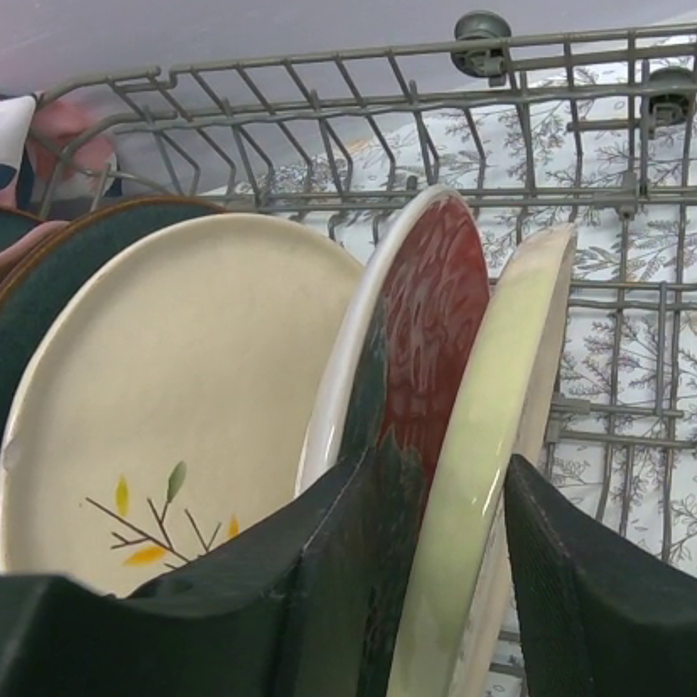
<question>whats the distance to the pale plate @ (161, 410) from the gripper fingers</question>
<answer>The fingertips are 4.8 inches from the pale plate @ (161, 410).</answer>
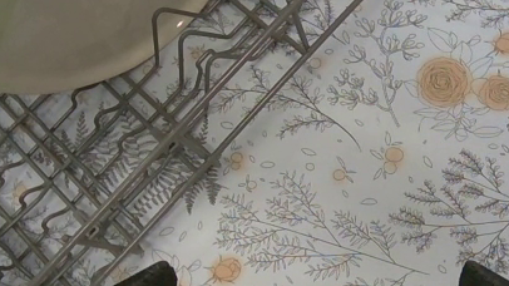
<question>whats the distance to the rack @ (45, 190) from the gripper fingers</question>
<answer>The fingertips are 12.5 inches from the rack @ (45, 190).</answer>
